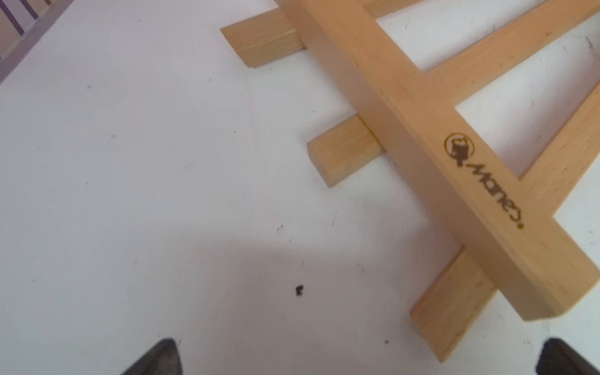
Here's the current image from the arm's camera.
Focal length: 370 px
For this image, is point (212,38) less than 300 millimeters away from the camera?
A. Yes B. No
A.
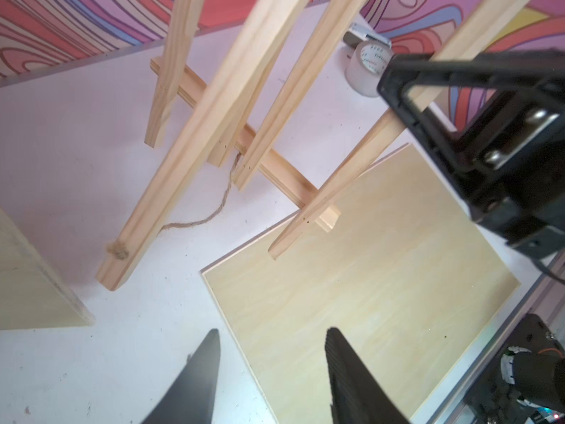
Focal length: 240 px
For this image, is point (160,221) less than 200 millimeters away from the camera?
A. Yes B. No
A.
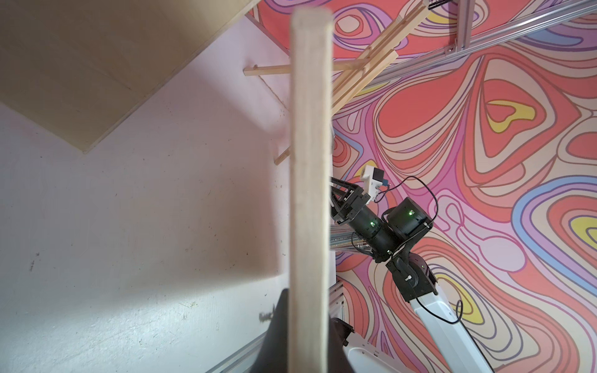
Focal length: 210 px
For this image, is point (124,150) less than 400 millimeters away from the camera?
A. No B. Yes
B.
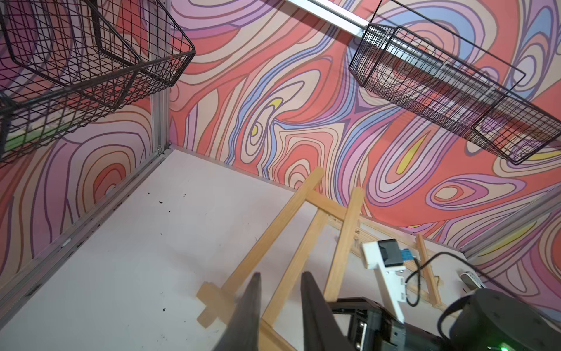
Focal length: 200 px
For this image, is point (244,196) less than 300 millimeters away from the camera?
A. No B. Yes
A.
